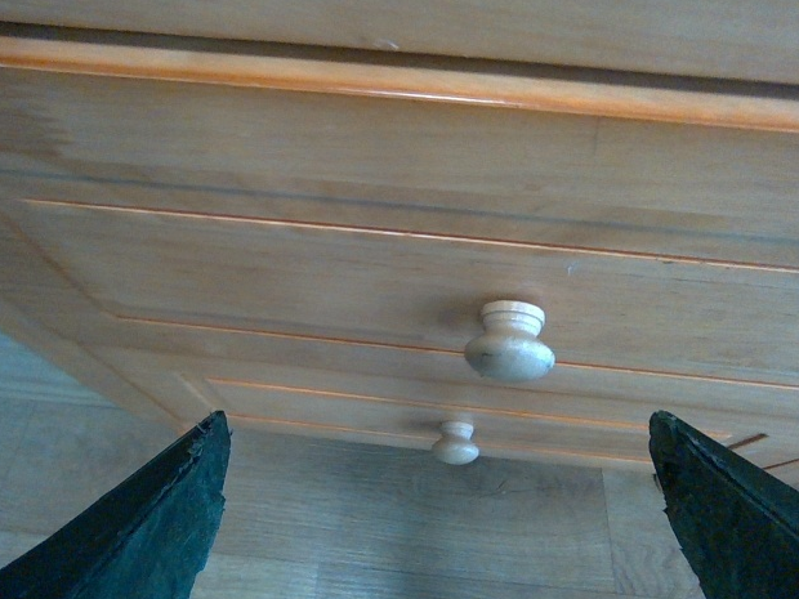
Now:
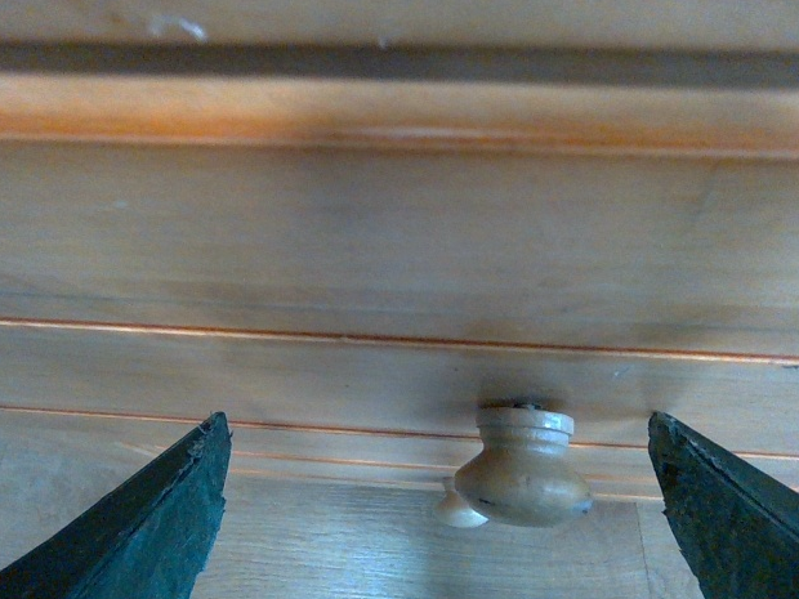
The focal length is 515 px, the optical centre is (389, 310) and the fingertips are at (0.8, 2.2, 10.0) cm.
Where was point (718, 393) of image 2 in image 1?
[633, 290]
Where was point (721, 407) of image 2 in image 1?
[637, 307]
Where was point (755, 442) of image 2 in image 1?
[669, 353]
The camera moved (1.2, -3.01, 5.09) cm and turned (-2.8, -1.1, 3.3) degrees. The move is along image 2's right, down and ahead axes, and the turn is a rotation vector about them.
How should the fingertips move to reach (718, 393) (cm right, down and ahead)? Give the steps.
Match in image 1: (633, 290)
Lens distortion: small
With the camera's turn undone = (633, 290) rotated by (2.8, 1.1, -3.3) degrees = (644, 250)
Parallax in y = 250 - 393 = -143 px
Pixels from centre = 250 - 310 = -60 px
Depth = (focal length * move down - pixels from centre * move ahead) / parallax = (515 * (-3.01) - (-60) * 5.09) / (-143) = (-1550.15 - (-305.4)) / (-143) = -1244.75 / (-143) = 8.7 cm
Right of the camera = (x - centre x) * depth / focal length = (718 - 389) * 8.7 / 515 = 5.6 cm
Down from the camera = (y - centre y) * depth / focal length = (393 - 310) * 8.7 / 515 = 1.4 cm
From the fingertips = (right, down, depth) - fingertips = (5.6, 1.4, 8.7) - (0.8, 2.2, 10.0) = (4.8, -0.8, -1.3) cm
Between the fingers? maybe
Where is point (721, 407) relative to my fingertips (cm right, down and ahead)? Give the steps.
Match in image 1: (637, 307)
Lens distortion: small
With the camera's turn undone = (637, 307) rotated by (2.8, 1.1, -3.3) degrees = (649, 267)
Parallax in y = 267 - 407 = -140 px
Pixels from centre = 267 - 310 = -43 px
Depth = (focal length * move down - pixels from centre * move ahead) / parallax = (515 * (-3.01) - (-43) * 5.09) / (-140) = (-1550.15 - (-218.87)) / (-140) = -1331.28 / (-140) = 9.5 cm
Right of the camera = (x - centre x) * depth / focal length = (721 - 389) * 9.5 / 515 = 6.1 cm
Down from the camera = (y - centre y) * depth / focal length = (407 - 310) * 9.5 / 515 = 1.8 cm
From the fingertips = (right, down, depth) - fingertips = (6.1, 1.8, 9.5) - (0.8, 2.2, 10.0) = (5.3, -0.4, -0.5) cm
Between the fingers? no
